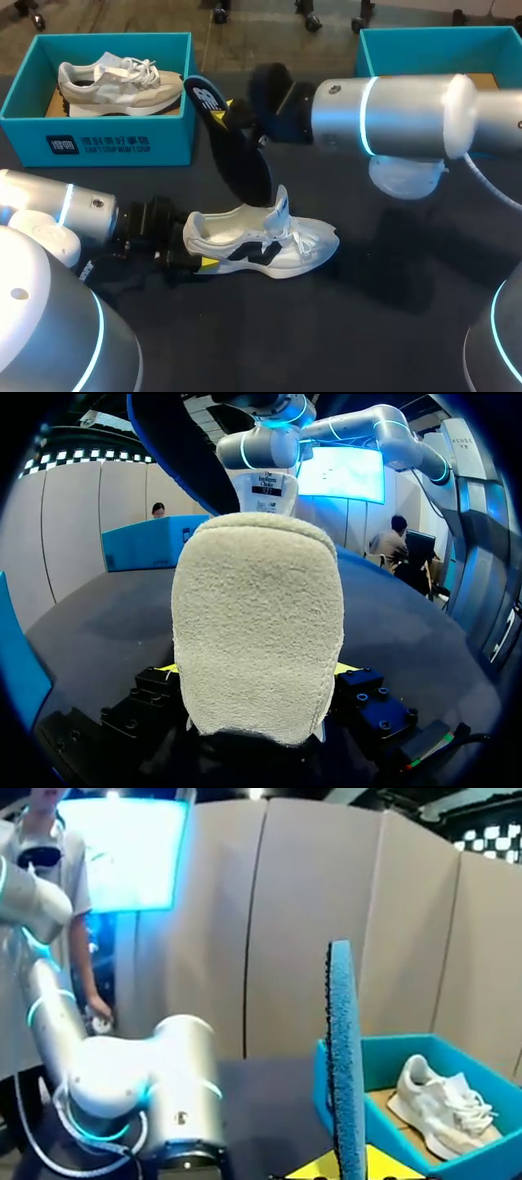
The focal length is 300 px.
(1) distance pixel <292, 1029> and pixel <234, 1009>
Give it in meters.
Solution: 0.38
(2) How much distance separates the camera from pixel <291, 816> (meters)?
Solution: 1.60
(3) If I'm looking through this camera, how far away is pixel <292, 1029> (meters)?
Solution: 1.83
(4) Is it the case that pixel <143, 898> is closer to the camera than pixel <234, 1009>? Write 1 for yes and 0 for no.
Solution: 1
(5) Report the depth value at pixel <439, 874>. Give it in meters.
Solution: 1.71
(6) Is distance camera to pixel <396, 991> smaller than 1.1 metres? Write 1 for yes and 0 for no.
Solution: 0
